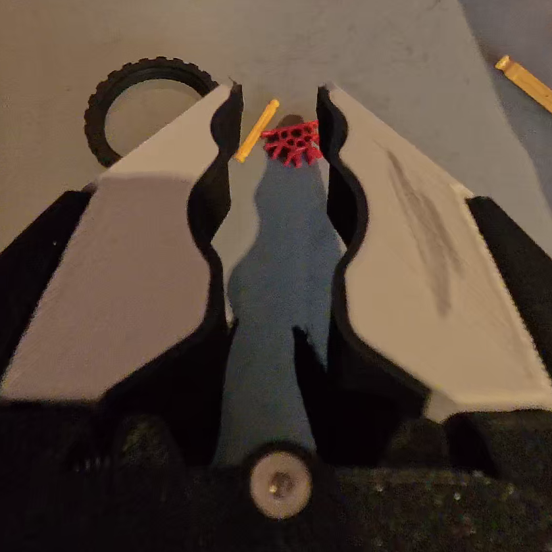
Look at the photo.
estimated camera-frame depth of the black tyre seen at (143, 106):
17.0 centimetres
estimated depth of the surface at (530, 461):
6.4 centimetres
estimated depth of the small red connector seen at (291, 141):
17.2 centimetres
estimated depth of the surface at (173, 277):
8.2 centimetres
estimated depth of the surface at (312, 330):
16.5 centimetres
